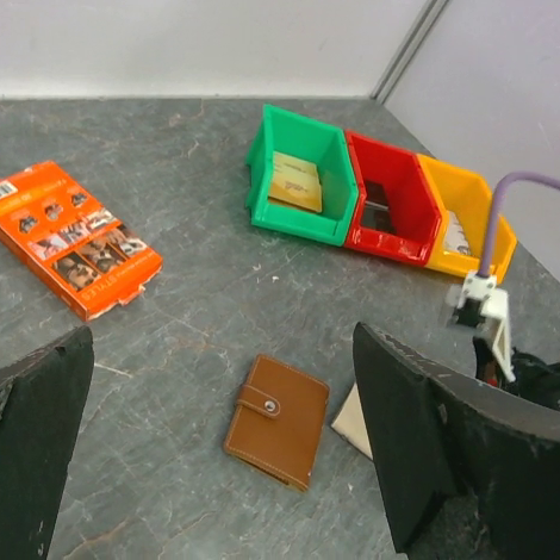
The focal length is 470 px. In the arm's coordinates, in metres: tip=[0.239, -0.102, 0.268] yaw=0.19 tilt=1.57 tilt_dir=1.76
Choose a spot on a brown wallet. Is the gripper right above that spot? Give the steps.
Brown wallet: at (274, 434)
Where the gripper would land: (117, 522)
Offset right in the picture ≈ 0.122 m
Offset up in the picture ≈ 0.075 m
Picture right, in the arm's axes = (cos(yaw), sin(yaw)) = (cos(0.19), sin(0.19)) = (0.982, 0.189)
Picture up, in the arm's axes = (-sin(yaw), cos(yaw)) = (-0.189, 0.982)
Move = offset right × picture right + offset up × picture up = 0.122 × (0.982, 0.189) + 0.075 × (-0.189, 0.982) = (0.106, 0.097) m
Goal = tip + move = (0.239, -0.102) + (0.106, 0.097) = (0.345, -0.005) m
Distance to move = √(0.106² + 0.097²) = 0.144 m
Lined up (within 0.02 m)? 0.144 ≥ 0.02, so no
